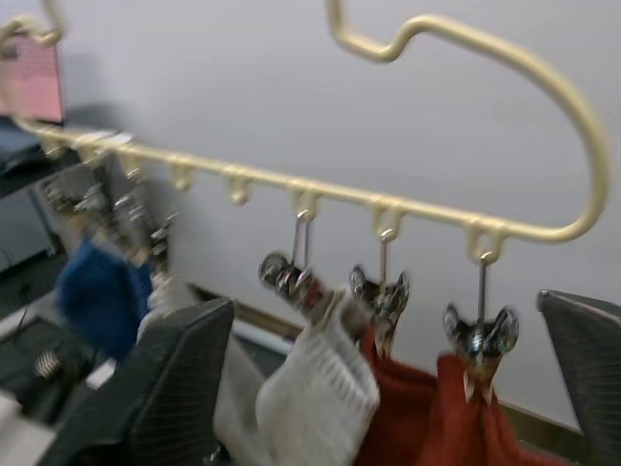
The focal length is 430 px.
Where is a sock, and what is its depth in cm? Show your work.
Location: (319, 401)
Edge pixels: (264, 386), (371, 418)
Span in the image = √((371 − 264)² + (418 − 386)²) = 112 px
Real span ≈ 6.1 cm
Depth = focal length × real span ÷ span in the image = 430 × 6.1 ÷ 112 = 23.4 cm
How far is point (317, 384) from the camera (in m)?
0.218
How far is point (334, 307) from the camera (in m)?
0.215
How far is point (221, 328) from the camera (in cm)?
9.8
